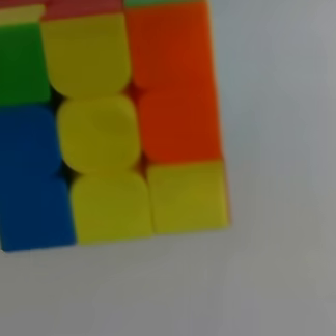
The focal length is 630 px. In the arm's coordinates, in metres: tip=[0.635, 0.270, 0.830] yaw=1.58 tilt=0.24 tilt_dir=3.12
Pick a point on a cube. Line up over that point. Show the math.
Cube: pixel (97, 126)
Spot straight below the gripper: (125, 195)
Error right in the image ≈ -0.006 m
Error up in the image ≈ 0.017 m
Image right, in the arm's axes = (cos(yaw), sin(yaw)) = (cos(1.58), sin(1.58)) = (-0.009, 1.000)
Image up, in the arm's axes = (-sin(yaw), cos(yaw)) = (-1.000, -0.009)
Move = error right × image right + error up × image up = -0.006 × (-0.009, 1.000) + 0.017 × (-1.000, -0.009) = (-0.017, -0.006) m
New position = tip + move = (0.635, 0.270) + (-0.017, -0.006) = (0.618, 0.264) m
Length of the move = √((-0.017)² + (-0.006)²) = 0.018 m
Lined up before the move (within 0.02 m)? 0.018 < 0.02, so yes
